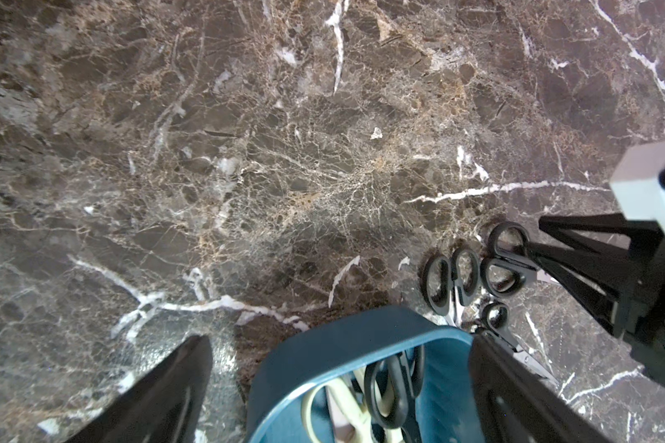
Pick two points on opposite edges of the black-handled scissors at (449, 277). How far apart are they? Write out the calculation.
Actual size ≈ 6.0 cm
Edges: (435, 312), (464, 245)
Size in pixels = sqrt((464 - 435)^2 + (312 - 245)^2) = 73 px
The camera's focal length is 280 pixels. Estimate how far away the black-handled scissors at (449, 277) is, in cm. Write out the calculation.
Distance = focal length * actual size / size in pixels = 280 * 6.0 / 73 = 23.0 cm
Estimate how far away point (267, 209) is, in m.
0.192
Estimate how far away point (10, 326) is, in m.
0.149
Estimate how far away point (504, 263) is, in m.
0.257
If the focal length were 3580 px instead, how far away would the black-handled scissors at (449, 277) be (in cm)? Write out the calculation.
Distance = focal length * actual size / size in pixels = 3580 * 6.0 / 73 = 294.2 cm
